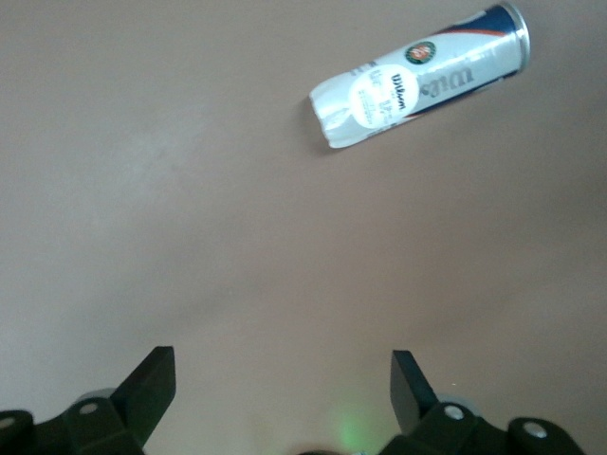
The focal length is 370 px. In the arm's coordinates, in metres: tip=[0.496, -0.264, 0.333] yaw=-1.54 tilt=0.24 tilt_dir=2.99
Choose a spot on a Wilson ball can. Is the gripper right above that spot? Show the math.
Wilson ball can: pixel (417, 80)
Where the gripper would land: (309, 195)
Gap right in the picture ≈ 0.114 m
Gap up in the picture ≈ 0.136 m
Picture right, in the arm's axes = (cos(yaw), sin(yaw)) = (cos(-1.54), sin(-1.54)) = (0.031, -1.000)
Picture up, in the arm's axes = (-sin(yaw), cos(yaw)) = (1.000, 0.031)
Move = gap right × picture right + gap up × picture up = 0.114 × (0.031, -1.000) + 0.136 × (1.000, 0.031) = (0.140, -0.110) m
Goal = tip + move = (0.496, -0.264) + (0.140, -0.110) = (0.636, -0.374) m
Length of the move = √(0.140² + (-0.110)²) = 0.178 m
Lined up (within 0.02 m)? 0.178 ≥ 0.02, so no
